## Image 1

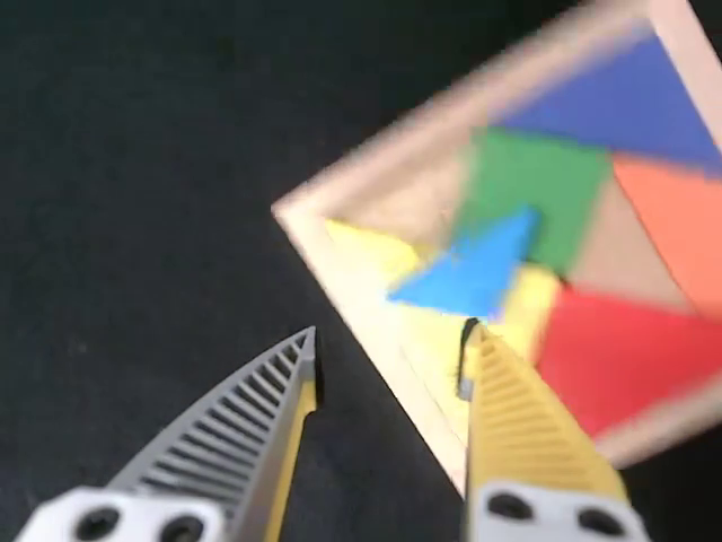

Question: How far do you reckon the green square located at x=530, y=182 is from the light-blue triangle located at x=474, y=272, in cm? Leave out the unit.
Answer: 2.9

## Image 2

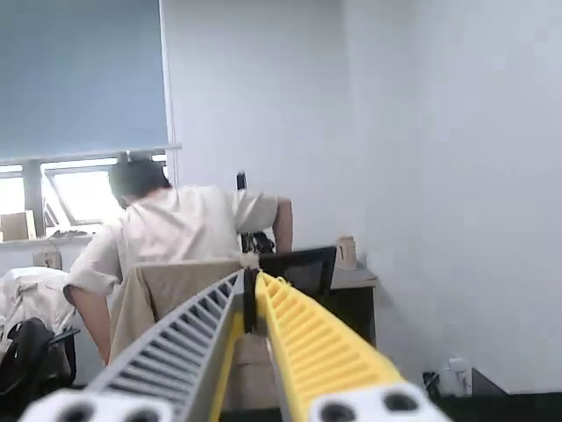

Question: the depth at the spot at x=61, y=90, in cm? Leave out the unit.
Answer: 234.6

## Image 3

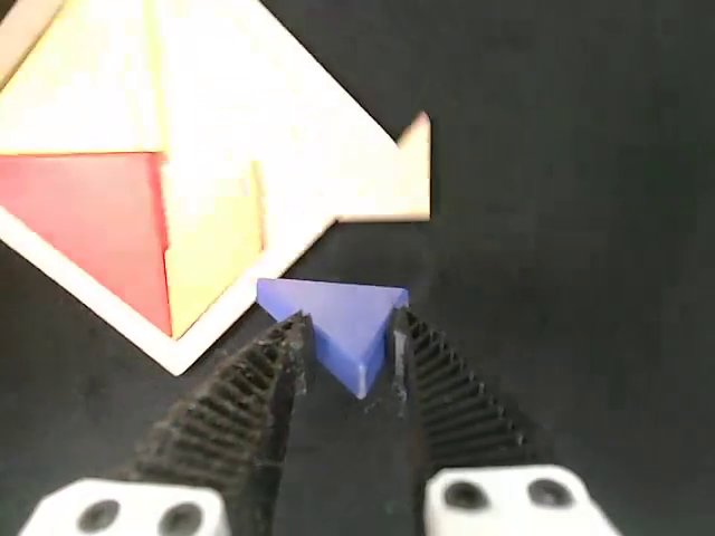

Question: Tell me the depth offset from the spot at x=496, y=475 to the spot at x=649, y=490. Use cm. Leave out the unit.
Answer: 17.6

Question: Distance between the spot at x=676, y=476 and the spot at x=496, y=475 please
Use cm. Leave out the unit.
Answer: 23.5

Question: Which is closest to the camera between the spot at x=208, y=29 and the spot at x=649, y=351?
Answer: spot at x=208, y=29

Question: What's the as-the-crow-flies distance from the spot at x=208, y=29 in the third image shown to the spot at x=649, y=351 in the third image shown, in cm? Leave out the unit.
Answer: 23.1

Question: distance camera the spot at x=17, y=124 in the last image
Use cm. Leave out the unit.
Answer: 17.2

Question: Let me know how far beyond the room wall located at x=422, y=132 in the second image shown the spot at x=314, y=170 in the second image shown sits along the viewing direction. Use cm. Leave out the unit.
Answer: 61.4

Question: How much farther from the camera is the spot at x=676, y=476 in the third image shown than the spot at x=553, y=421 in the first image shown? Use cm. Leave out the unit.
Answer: 15.9

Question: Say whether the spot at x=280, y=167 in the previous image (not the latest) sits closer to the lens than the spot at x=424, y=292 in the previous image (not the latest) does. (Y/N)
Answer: N

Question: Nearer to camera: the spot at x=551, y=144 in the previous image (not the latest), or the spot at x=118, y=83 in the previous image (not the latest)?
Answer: spot at x=551, y=144 in the previous image (not the latest)

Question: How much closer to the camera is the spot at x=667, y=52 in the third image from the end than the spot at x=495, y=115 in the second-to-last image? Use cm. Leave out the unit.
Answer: 115.7

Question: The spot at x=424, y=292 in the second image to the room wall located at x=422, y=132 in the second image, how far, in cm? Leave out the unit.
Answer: 69.4

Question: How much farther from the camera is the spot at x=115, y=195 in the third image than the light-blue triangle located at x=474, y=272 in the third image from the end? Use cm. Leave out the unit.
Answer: 3.5

